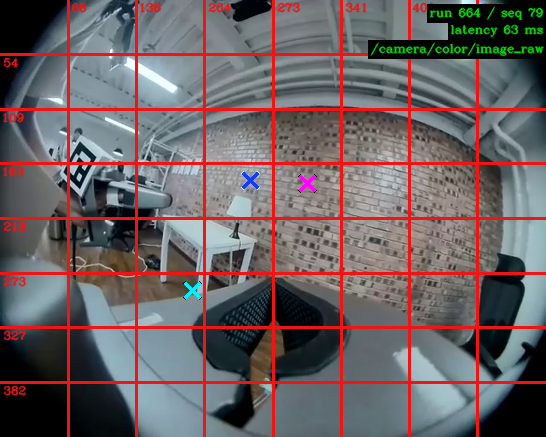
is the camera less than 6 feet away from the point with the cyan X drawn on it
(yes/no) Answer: Yes
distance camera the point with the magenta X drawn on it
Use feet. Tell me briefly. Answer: Depth: 3.7 feet.
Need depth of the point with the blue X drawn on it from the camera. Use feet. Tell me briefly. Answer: I'd say 4.6 feet.
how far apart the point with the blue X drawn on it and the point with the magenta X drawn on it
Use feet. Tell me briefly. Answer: Somewhere around 2.1 feet.
